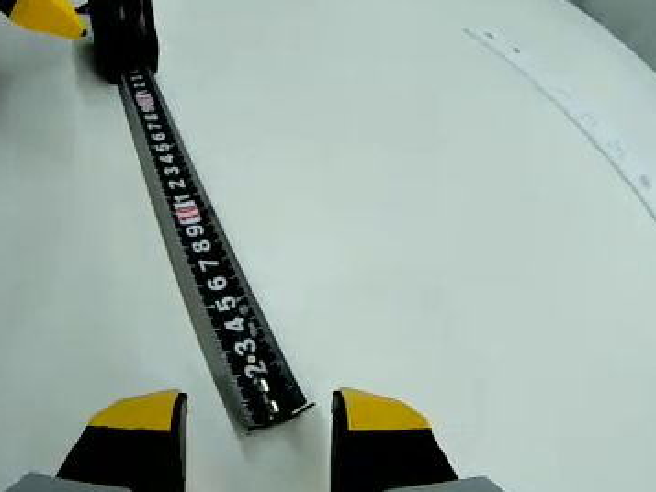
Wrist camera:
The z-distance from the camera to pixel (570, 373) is 16.8 cm.
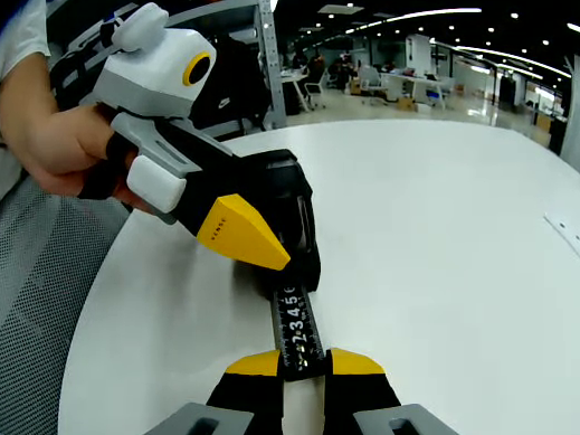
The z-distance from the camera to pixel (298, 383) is 11.0 cm.
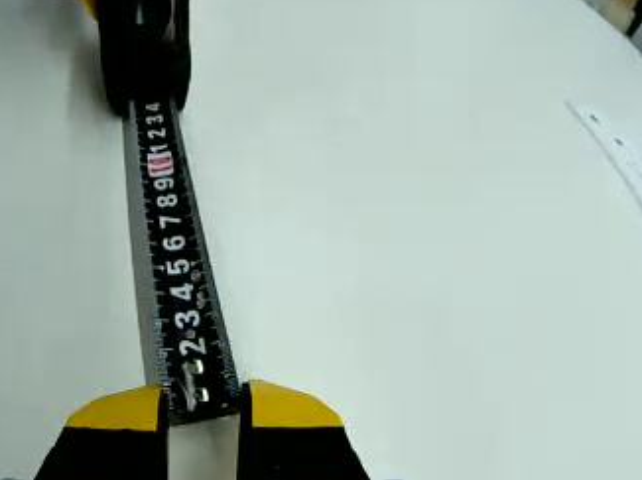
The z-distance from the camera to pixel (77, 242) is 14.8 cm.
